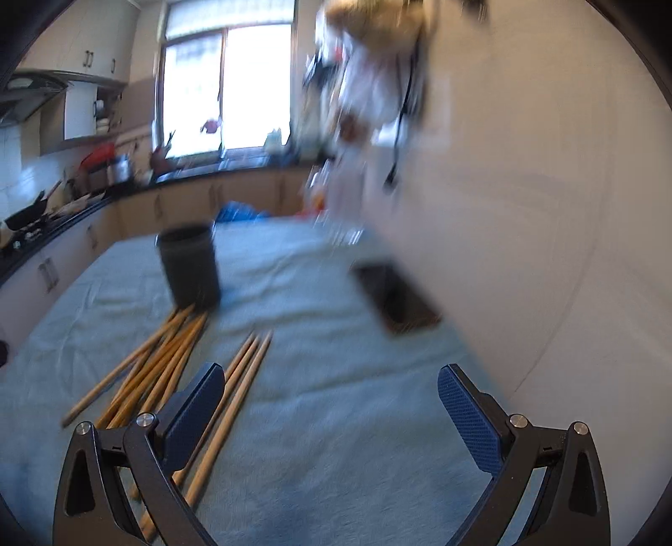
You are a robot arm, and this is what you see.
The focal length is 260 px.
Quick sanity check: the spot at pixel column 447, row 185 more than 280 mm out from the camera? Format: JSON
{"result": true}
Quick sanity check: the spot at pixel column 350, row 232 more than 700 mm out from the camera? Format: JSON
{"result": false}
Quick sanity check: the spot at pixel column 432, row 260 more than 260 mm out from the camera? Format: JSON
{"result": true}
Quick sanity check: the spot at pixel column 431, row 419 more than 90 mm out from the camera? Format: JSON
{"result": true}
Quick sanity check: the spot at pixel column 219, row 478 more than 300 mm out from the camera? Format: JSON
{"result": false}
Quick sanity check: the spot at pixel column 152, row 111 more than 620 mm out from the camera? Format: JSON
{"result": true}
